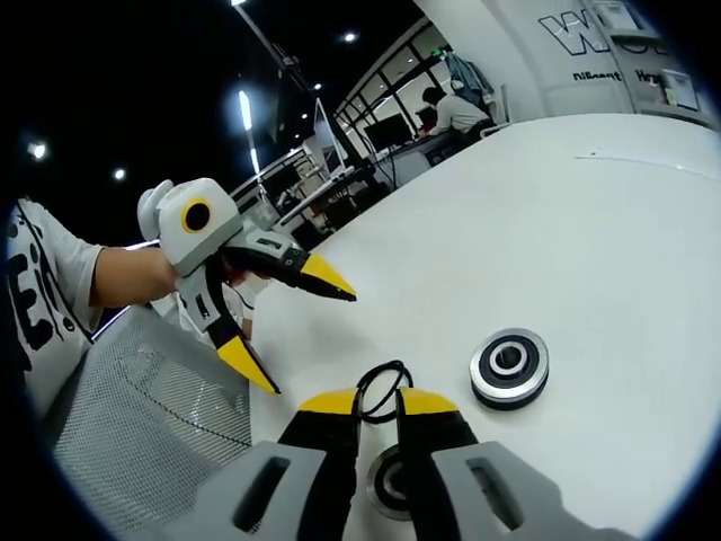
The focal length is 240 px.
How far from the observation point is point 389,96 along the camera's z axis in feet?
11.004

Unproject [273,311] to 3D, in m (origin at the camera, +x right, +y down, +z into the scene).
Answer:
(-0.169, 0.060, 0.386)

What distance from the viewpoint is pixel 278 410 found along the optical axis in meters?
0.176

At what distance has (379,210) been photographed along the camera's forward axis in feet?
1.788

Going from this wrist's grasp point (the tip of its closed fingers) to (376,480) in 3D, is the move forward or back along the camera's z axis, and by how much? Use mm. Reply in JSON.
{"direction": "back", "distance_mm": 47}

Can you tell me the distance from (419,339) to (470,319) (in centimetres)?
4.0

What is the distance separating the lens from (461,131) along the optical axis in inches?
62.65

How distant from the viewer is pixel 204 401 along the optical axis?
0.180m

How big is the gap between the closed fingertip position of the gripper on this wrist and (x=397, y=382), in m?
0.025

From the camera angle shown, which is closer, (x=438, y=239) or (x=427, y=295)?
(x=427, y=295)

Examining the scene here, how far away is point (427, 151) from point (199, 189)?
202.7 cm

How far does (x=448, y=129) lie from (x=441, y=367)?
2054mm

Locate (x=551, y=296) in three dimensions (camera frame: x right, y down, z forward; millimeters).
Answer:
(120, 13, 125)

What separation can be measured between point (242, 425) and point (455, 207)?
391 mm

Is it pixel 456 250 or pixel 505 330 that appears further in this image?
pixel 456 250

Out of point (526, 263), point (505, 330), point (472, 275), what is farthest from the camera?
point (472, 275)

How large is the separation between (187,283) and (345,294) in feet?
0.453

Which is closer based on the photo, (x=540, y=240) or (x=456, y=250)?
(x=540, y=240)

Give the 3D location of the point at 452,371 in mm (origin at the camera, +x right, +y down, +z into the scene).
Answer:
(49, 57, 131)

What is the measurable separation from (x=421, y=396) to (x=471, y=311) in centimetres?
8.9

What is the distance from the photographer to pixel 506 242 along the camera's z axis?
19.9cm

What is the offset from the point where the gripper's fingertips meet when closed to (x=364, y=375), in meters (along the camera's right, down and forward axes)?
(-0.009, 0.010, 0.037)

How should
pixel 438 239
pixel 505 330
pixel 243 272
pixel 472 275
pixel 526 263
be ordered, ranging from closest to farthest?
pixel 505 330 < pixel 526 263 < pixel 472 275 < pixel 243 272 < pixel 438 239

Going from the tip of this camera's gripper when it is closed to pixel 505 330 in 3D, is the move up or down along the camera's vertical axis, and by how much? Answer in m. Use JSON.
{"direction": "up", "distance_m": 0.033}

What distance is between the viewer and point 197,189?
0.141m

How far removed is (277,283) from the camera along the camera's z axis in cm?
52.3

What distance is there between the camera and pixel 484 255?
20.3cm
